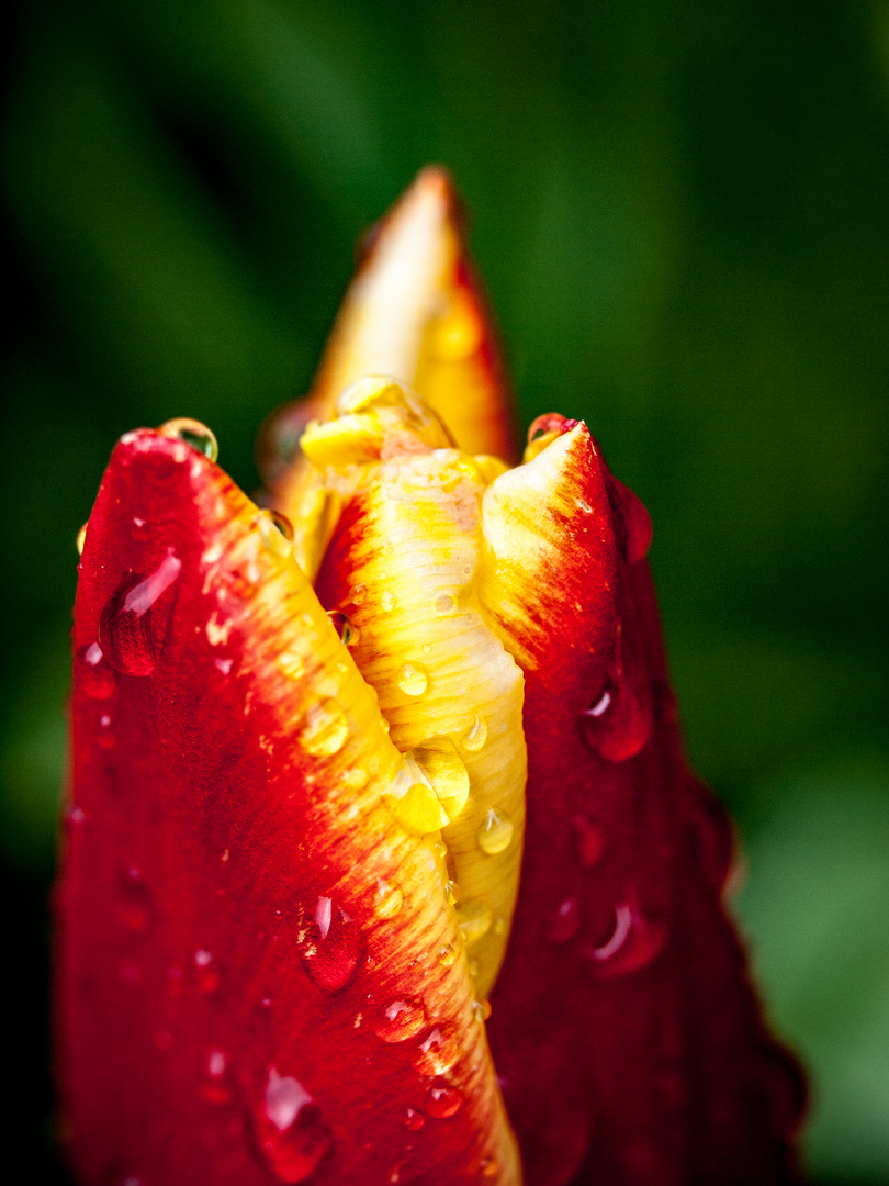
> How far apart are the small water bead at pixel column 136, row 619 and the red and yellow striped petal at pixel column 431, row 662 in real space, point to point? Use a full sentence.
The distance of the small water bead at pixel column 136, row 619 from the red and yellow striped petal at pixel column 431, row 662 is about 0.011m.
> Range to the red and yellow striped petal at pixel column 431, row 662? Use a full sentence.
The red and yellow striped petal at pixel column 431, row 662 has a depth from the camera of 0.070m.
> What's the depth to the small water bead at pixel column 136, row 619? Use a full sentence.
The small water bead at pixel column 136, row 619 is at a depth of 0.068m.
